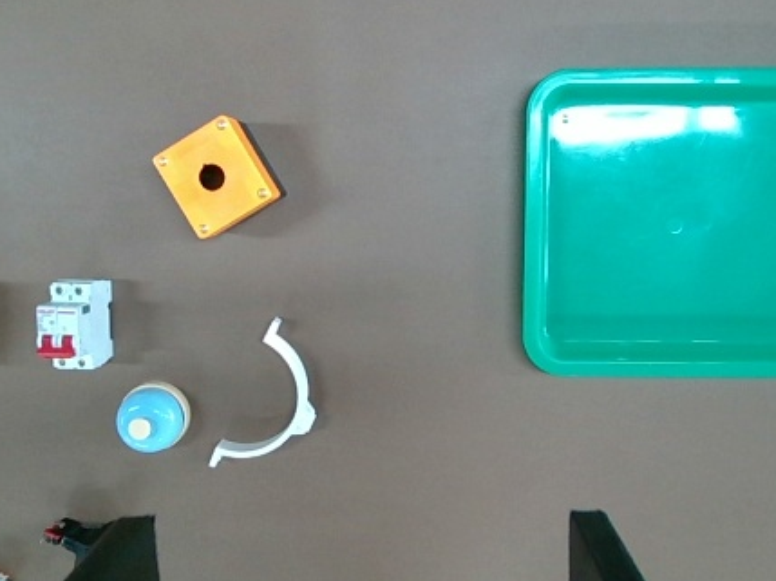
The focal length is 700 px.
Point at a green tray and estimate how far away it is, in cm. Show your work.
Location: (724, 214)
Edge pixels: (724, 71), (724, 375)
Size in pixels = 375 - 71 = 304 px
Real size ~ 25.8 cm
Depth = focal length * real size / size in pixels = 700 * 25.8 / 304 = 59.4 cm
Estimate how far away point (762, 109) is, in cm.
60.4
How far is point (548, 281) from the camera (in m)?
0.631
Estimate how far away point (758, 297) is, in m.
0.623
